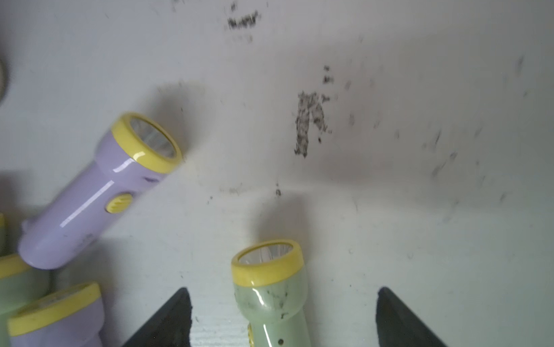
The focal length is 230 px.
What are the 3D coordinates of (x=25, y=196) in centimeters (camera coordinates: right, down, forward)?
(-21.4, 1.8, 20.1)

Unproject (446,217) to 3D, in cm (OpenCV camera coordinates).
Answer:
(11.8, 2.8, 15.4)

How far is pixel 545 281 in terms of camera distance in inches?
5.67

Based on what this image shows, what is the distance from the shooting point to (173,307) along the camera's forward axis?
3.29 inches

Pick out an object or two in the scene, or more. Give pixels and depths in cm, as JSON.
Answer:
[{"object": "green torch", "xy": [274, 310], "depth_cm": 13.3}]

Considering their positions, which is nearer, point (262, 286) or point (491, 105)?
point (262, 286)

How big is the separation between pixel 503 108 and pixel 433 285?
0.124 m

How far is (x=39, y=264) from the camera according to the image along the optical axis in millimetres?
163

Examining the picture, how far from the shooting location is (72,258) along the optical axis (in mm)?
173

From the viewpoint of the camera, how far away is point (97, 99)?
195 millimetres

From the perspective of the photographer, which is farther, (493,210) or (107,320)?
(107,320)

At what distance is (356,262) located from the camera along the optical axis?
16.2 cm

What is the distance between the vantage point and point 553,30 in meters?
0.149

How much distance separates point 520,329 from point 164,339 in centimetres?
21.4

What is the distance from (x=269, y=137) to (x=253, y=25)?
0.277ft

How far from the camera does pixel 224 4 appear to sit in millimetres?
184

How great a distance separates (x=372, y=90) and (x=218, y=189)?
13.5 cm

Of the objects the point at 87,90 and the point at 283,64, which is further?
the point at 87,90
